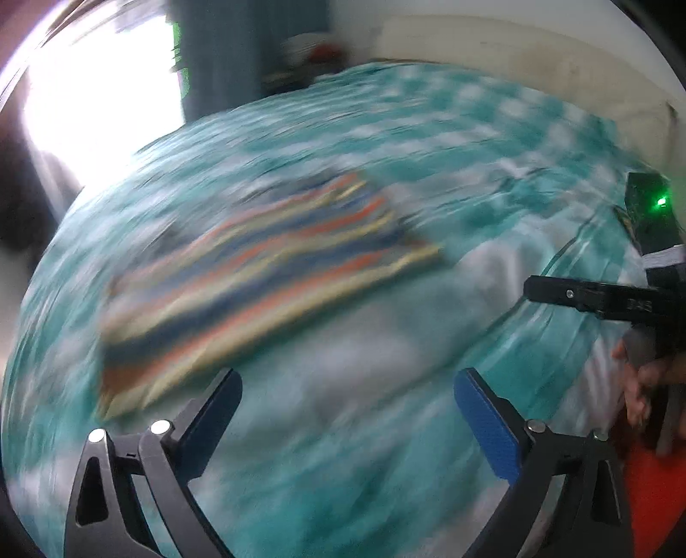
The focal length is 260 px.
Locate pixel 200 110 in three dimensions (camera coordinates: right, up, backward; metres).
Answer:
(-1.163, 1.463, -1.506)

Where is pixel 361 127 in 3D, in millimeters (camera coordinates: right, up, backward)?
(39, 426, -585)

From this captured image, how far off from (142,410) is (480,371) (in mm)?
265

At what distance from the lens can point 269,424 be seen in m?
0.15

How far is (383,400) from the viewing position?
16.0cm

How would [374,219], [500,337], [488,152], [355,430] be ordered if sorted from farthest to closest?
1. [488,152]
2. [374,219]
3. [500,337]
4. [355,430]

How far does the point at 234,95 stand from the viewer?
153.4 centimetres

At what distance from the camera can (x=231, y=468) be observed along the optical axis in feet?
0.43

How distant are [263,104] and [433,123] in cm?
85.5

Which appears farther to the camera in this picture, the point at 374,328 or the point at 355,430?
the point at 374,328

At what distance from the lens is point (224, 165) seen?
465mm

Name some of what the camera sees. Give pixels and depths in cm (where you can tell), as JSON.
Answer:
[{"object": "dark teal curtain", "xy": [240, 56]}, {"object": "bright window", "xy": [98, 98]}, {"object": "pale headboard", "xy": [514, 47]}, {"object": "folded striped knit garment", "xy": [266, 265], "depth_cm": 25.6}]

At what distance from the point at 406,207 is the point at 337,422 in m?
0.27

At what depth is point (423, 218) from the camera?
304 millimetres

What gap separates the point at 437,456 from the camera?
13.4 centimetres

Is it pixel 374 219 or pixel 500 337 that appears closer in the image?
pixel 500 337

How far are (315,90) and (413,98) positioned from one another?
617mm

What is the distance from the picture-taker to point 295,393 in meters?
0.17
